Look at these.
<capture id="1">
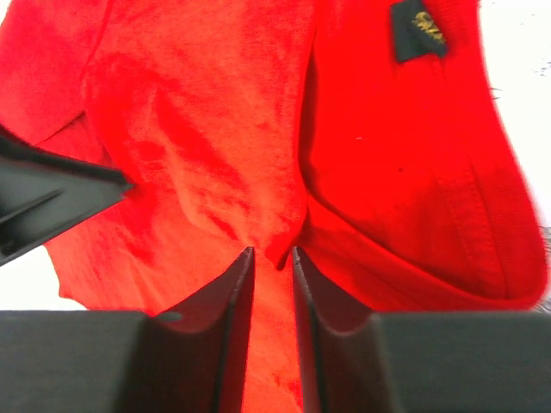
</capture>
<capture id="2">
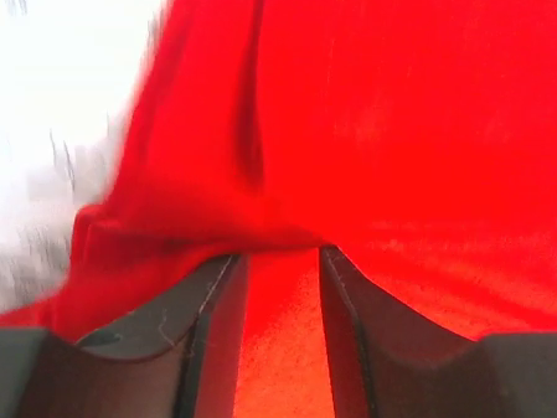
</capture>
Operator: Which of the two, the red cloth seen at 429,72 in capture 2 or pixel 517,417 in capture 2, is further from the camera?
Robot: Checking the red cloth seen at 429,72 in capture 2 against pixel 517,417 in capture 2, the farther from the camera turns out to be the red cloth seen at 429,72 in capture 2.
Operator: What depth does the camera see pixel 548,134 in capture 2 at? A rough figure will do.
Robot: The distance from the camera to pixel 548,134 in capture 2 comes out to 127 mm.
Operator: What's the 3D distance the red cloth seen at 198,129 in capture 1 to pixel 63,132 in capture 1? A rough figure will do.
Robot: A straight line from the red cloth seen at 198,129 in capture 1 to pixel 63,132 in capture 1 would be 210 mm long.
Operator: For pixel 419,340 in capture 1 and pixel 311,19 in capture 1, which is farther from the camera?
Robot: Ranking pixel 419,340 in capture 1 and pixel 311,19 in capture 1 by depth, the farther comes out as pixel 311,19 in capture 1.
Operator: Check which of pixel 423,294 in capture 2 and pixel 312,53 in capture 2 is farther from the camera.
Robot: Given pixel 423,294 in capture 2 and pixel 312,53 in capture 2, the farther one from the lens is pixel 423,294 in capture 2.
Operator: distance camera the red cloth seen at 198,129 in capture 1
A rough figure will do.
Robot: The red cloth seen at 198,129 in capture 1 lies at roughly 174 mm from the camera.
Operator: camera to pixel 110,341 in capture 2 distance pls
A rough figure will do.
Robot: Looking through the camera, pixel 110,341 in capture 2 is about 72 mm away.
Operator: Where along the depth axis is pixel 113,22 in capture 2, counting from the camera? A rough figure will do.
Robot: Pixel 113,22 in capture 2 sits 107 mm from the camera.
